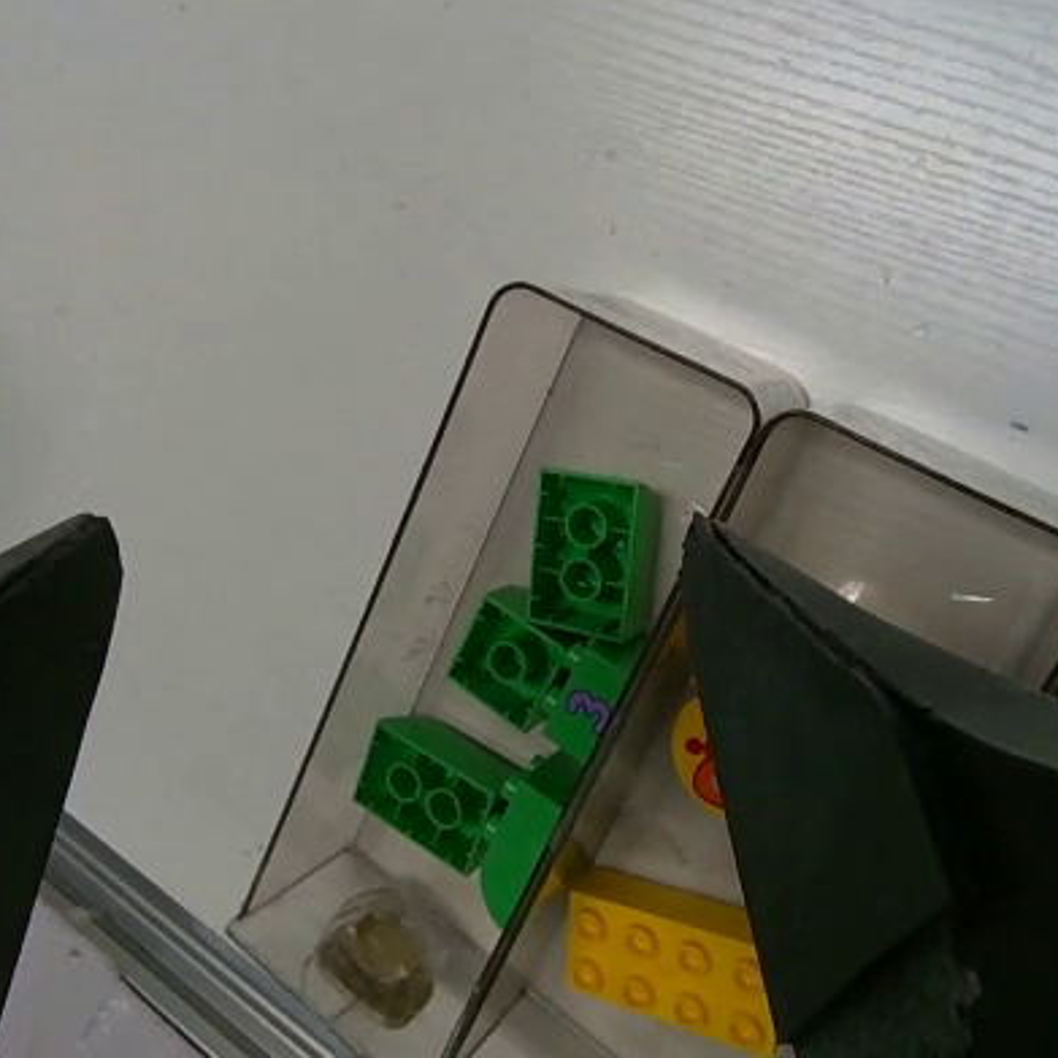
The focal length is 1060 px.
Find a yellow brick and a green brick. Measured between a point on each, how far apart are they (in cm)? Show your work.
Yellow brick: at (664, 951), depth ~ 30.6 cm
Green brick: at (591, 585), depth ~ 31.7 cm
Difference in the image plane ~ 10.7 cm
Depth difference = 31.7 - 30.6 = 1.1 cm
Total distance = sqrt(difference in the image plane**2 + depth difference**2) = sqrt(10.7**2 + 1.1**2) = 10.8 cm
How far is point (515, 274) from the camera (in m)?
0.34
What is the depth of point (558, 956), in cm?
34.7
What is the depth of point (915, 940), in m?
0.08
